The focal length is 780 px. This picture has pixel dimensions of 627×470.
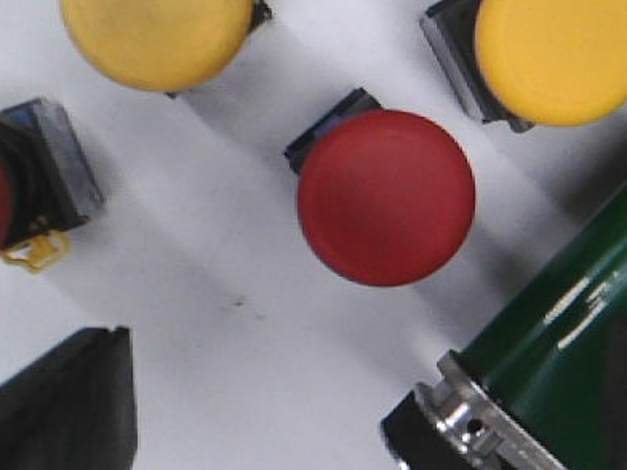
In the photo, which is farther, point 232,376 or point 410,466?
point 232,376

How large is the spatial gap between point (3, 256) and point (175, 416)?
78 mm

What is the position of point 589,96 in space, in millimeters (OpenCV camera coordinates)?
(58, -29, 160)

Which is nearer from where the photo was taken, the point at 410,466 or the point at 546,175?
the point at 410,466

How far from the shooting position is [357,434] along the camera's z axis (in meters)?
0.255

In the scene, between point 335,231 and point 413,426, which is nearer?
point 335,231

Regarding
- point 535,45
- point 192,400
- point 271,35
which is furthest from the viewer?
point 192,400

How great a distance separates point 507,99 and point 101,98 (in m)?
0.124

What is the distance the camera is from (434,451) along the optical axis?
0.180 metres

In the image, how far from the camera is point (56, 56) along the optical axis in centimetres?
22.9

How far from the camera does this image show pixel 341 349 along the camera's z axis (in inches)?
9.80

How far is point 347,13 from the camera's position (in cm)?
22.9

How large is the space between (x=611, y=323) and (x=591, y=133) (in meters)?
0.137

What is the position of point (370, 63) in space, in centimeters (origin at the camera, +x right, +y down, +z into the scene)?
(1.7, -5.1, 23.1)

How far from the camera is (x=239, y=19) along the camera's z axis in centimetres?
15.9

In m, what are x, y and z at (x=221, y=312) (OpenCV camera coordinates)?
(-0.028, 0.024, 0.245)

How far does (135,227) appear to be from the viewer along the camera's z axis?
0.786 feet

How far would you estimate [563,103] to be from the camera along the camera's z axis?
161 millimetres

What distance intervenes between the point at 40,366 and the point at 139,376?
0.153 m

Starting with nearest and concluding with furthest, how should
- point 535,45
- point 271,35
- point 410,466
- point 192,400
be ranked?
point 535,45, point 410,466, point 271,35, point 192,400

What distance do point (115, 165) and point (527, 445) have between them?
5.47 inches

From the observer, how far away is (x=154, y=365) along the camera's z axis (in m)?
0.248

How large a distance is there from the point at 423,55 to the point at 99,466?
0.164 metres
